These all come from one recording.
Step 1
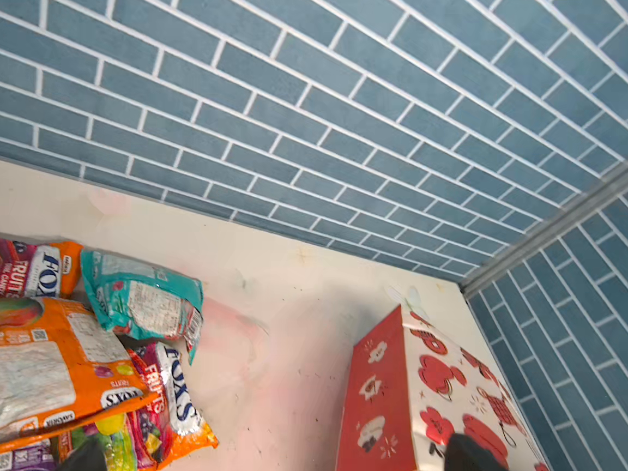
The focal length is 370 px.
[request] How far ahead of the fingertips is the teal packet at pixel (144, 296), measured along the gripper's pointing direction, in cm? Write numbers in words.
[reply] Twenty-seven centimetres.
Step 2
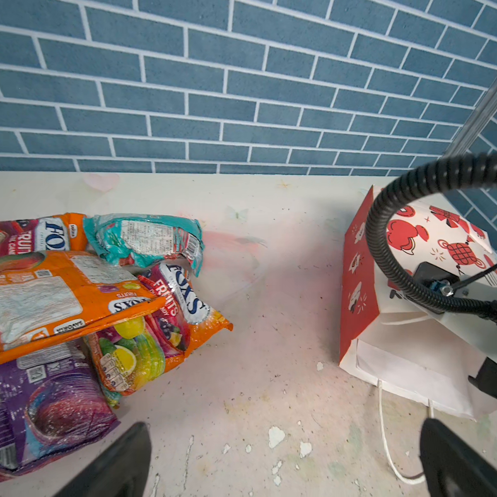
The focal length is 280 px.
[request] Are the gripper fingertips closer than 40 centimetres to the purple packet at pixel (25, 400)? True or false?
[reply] True.
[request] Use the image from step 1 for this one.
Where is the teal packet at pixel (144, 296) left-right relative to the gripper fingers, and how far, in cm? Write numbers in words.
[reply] Fourteen centimetres left.
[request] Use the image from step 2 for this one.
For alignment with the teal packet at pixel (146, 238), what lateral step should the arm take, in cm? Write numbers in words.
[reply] Sixteen centimetres left.
